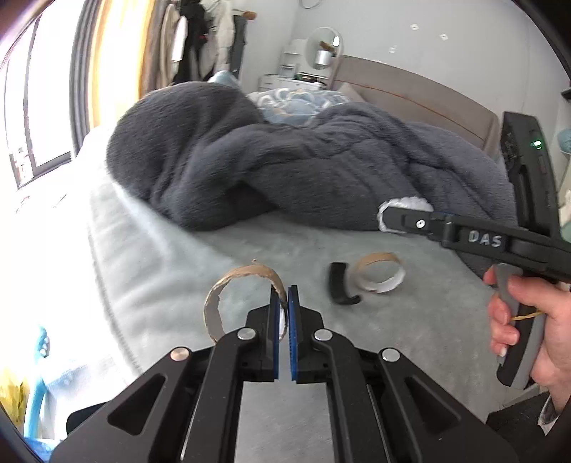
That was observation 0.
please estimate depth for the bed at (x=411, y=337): about 17.6 centimetres
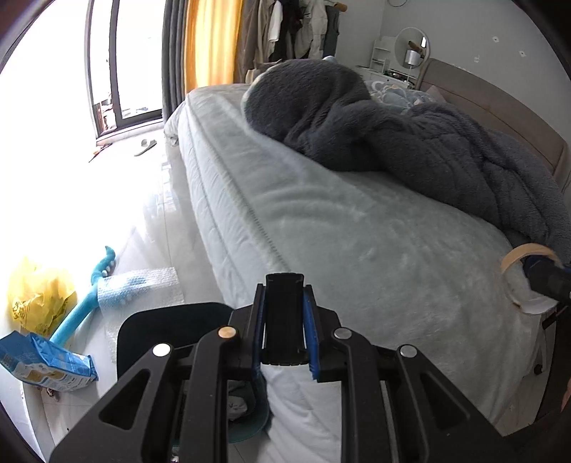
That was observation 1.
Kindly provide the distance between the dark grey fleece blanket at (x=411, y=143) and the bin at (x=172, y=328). about 49.8 centimetres
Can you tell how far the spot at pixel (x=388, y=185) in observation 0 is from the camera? about 31.9 centimetres
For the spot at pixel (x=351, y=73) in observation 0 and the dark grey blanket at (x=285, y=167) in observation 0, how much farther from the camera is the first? about 131.2 centimetres
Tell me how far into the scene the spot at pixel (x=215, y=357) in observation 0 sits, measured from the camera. about 6.4 centimetres
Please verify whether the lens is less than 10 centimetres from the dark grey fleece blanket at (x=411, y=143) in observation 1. no
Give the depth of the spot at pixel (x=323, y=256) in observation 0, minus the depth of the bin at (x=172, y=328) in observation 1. -4.8 centimetres
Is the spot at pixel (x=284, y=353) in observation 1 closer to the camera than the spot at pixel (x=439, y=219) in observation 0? yes
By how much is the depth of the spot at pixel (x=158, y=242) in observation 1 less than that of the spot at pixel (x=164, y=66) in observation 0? 27.1 centimetres
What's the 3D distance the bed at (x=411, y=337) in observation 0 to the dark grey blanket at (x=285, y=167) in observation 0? about 22.6 centimetres
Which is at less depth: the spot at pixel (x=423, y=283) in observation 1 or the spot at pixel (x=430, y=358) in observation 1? the spot at pixel (x=430, y=358) in observation 1
